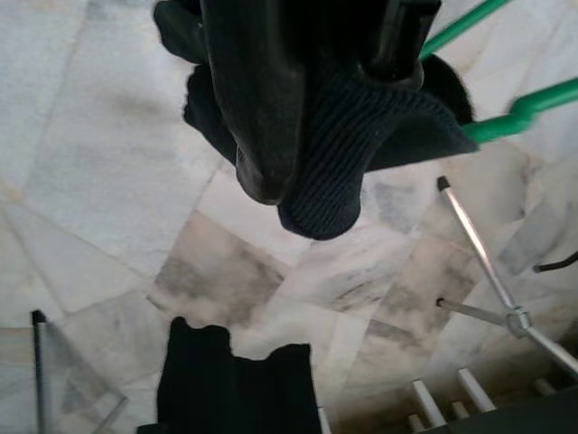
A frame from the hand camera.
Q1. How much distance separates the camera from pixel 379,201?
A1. 89.5 centimeters.

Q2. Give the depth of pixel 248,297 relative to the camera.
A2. 96.8 centimeters.

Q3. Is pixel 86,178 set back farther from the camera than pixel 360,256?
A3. Nope.

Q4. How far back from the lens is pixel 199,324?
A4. 98.2 centimeters.

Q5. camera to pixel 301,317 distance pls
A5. 104.4 centimeters.

